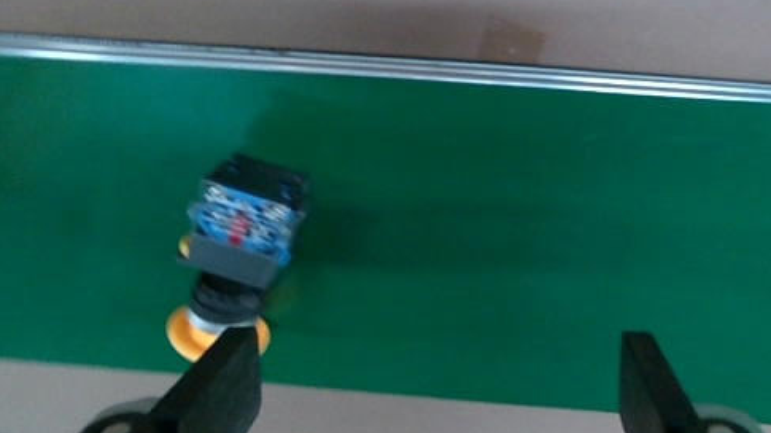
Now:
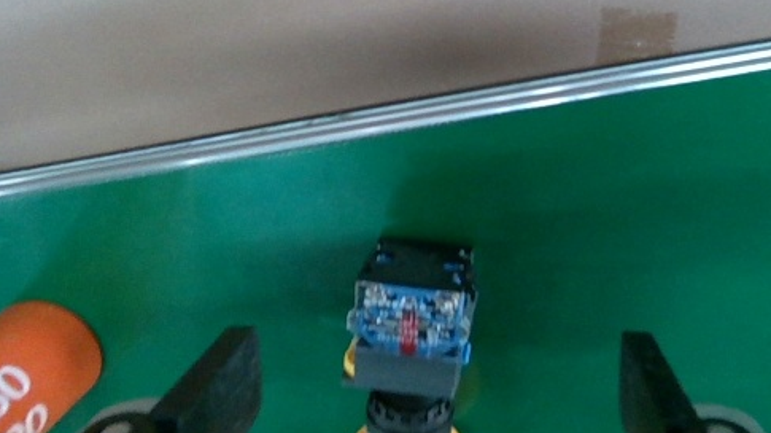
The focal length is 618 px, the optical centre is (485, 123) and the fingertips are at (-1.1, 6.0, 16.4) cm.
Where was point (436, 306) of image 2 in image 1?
[264, 213]
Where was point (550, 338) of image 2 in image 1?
[359, 262]
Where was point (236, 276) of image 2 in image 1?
[102, 159]
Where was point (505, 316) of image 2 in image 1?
[324, 236]
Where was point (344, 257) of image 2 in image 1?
[198, 161]
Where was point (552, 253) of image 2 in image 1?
[376, 195]
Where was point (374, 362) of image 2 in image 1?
[206, 247]
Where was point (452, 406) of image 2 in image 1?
[262, 296]
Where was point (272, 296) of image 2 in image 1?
[130, 181]
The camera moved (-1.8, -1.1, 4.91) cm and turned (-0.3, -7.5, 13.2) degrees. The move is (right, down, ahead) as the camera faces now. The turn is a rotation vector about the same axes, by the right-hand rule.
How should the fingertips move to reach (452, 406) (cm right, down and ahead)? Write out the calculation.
Same point in image 1: (262, 296)
Lens distortion: small
Corrected for the turn = (262, 296) rotated by (0.3, 7.5, -13.2) degrees = (392, 323)
Disparity in y = 323 - 406 = -83 px
Pixels from centre = 323 - 123 = 200 px
Depth = (focal length * move down - pixels from centre * move ahead) / disparity = (618 * (-1.1) - 200 * 4.91) / (-83) = (-679.8 - 982) / (-83) = -1661.8 / (-83) = 20.0 cm
Right of the camera = (x - centre x) * depth / focal length = (452 - 485) * 20.0 / 618 = -1.1 cm
Down from the camera = (y - centre y) * depth / focal length = (406 - 123) * 20.0 / 618 = 9.2 cm
Offset = (right, down, depth) - fingertips = (-1.1, 9.2, 20.0) - (-1.1, 6.0, 16.4) = (0.0, 3.2, 3.6) cm
Is that point where the fingertips would close? no
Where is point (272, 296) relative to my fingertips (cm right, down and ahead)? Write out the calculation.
Same point in image 1: (130, 181)
Lens distortion: small
Corrected for the turn = (130, 181) rotated by (0.3, 7.5, -13.2) degrees = (250, 240)
Disparity in y = 240 - 296 = -56 px
Pixels from centre = 240 - 123 = 117 px
Depth = (focal length * move down - pixels from centre * move ahead) / disparity = (618 * (-1.1) - 117 * 4.91) / (-56) = (-679.8 - 574.47) / (-56) = -1254.27 / (-56) = 22.4 cm
Right of the camera = (x - centre x) * depth / focal length = (272 - 485) * 22.4 / 618 = -7.7 cm
Down from the camera = (y - centre y) * depth / focal length = (296 - 123) * 22.4 / 618 = 6.3 cm
Offset = (right, down, depth) - fingertips = (-7.7, 6.3, 22.4) - (-1.1, 6.0, 16.4) = (-6.6, 0.3, 6.0) cm
Is that point where the fingertips would close? no
